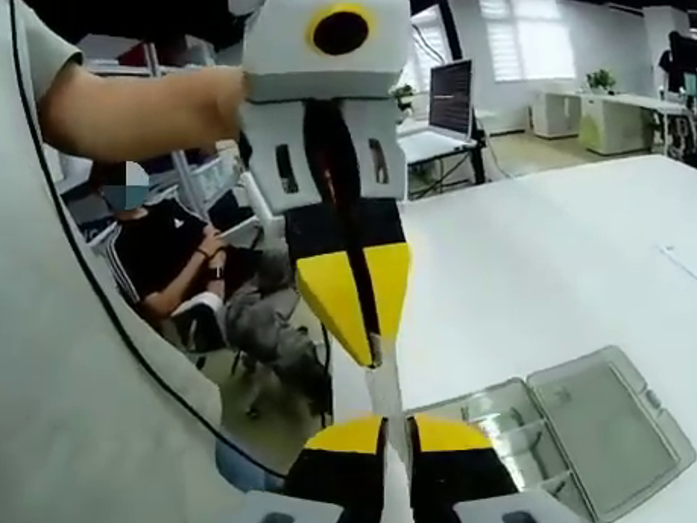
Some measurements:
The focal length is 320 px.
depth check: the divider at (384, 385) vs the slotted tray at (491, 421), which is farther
slotted tray

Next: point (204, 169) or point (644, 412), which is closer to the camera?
point (644, 412)

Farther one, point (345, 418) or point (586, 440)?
point (345, 418)

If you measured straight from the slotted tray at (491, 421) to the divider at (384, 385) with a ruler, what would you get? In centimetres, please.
22.0

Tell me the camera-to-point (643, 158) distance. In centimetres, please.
70.5

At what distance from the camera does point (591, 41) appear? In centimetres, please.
306.6

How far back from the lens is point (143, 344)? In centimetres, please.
21.4

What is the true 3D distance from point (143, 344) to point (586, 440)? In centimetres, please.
38.1

